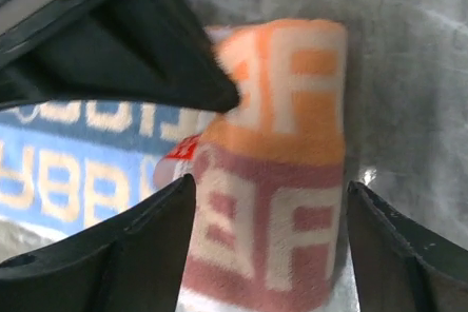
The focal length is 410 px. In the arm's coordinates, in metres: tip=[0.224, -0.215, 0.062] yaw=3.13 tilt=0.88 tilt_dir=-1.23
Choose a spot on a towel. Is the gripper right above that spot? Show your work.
Towel: pixel (265, 163)
Spot straight below the gripper: (287, 182)
Gap right in the image ≈ -0.009 m
Gap up in the image ≈ 0.008 m
Image right, in the arm's axes = (cos(yaw), sin(yaw)) = (cos(3.13), sin(3.13)) = (-1.000, 0.012)
Image up, in the arm's axes = (-sin(yaw), cos(yaw)) = (-0.012, -1.000)
Move = gap right · image right + gap up · image up = -0.009 · (-1.000, 0.012) + 0.008 · (-0.012, -1.000) = (0.009, -0.008) m
New position = tip + move = (0.224, -0.215) + (0.009, -0.008) = (0.233, -0.223) m
Length of the move = √(0.009² + (-0.008)²) = 0.012 m
Lined up (within 0.02 m)? 0.012 < 0.02, so yes
